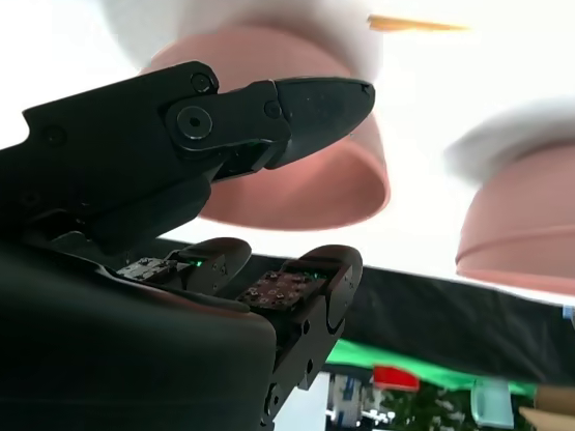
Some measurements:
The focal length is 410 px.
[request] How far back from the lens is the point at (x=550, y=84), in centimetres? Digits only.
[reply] 19
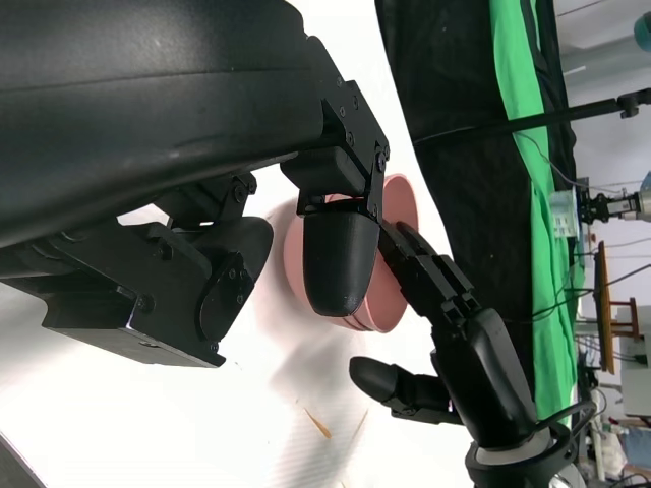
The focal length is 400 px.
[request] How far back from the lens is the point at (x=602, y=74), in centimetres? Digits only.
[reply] 158
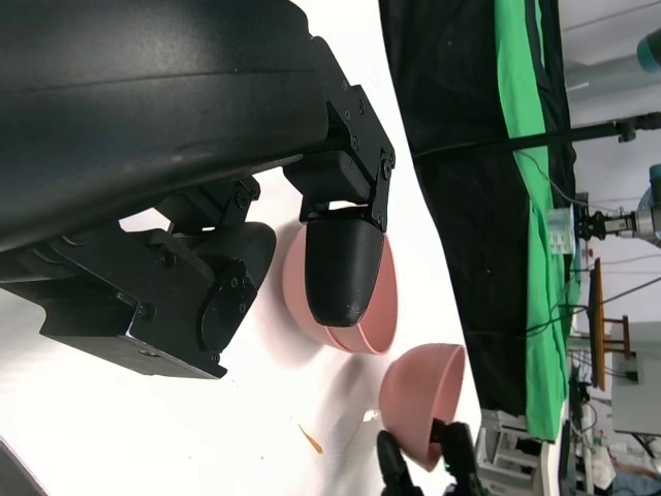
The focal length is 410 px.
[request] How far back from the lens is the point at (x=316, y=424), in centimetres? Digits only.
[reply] 36
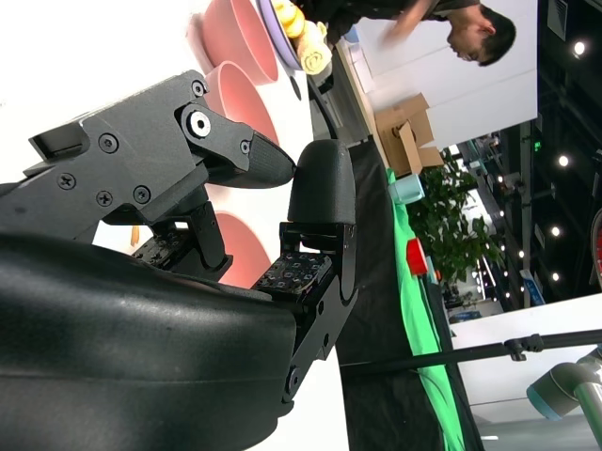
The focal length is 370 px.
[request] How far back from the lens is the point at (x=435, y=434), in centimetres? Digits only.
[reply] 72
